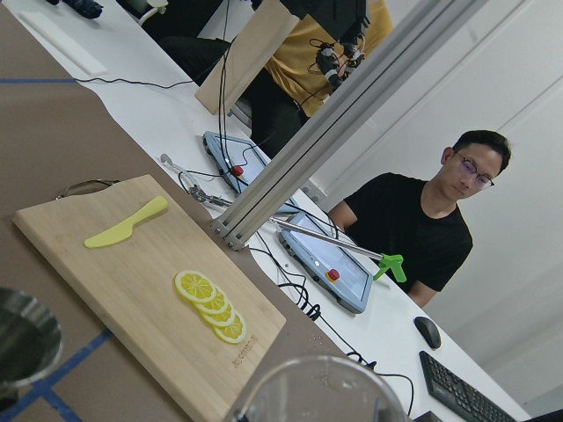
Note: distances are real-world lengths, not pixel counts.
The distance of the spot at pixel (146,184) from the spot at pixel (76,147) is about 0.12 meters.
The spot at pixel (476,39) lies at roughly 2.16 meters from the camera.
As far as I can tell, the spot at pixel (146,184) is 0.64 meters from the camera.
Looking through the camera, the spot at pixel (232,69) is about 1.27 meters away.
